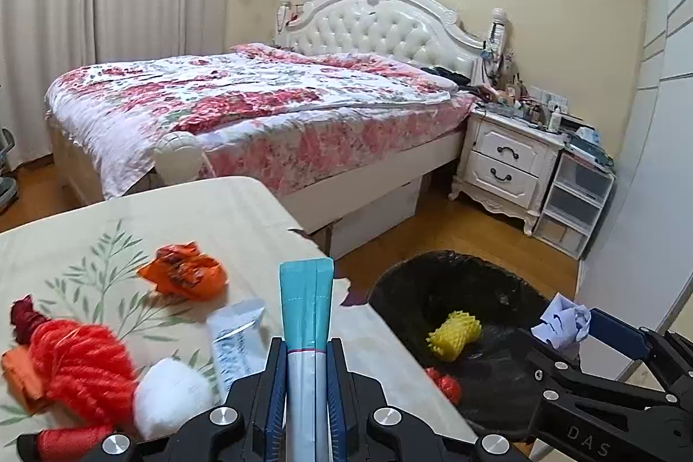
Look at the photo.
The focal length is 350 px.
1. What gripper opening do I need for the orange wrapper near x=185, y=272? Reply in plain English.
I'd say 5.4 cm.
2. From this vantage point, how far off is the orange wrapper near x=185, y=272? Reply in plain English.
23.8 cm from the camera.
